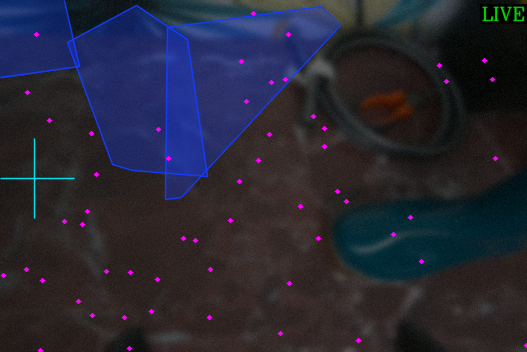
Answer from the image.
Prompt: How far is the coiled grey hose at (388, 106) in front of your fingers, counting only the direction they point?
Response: 34.9 cm.

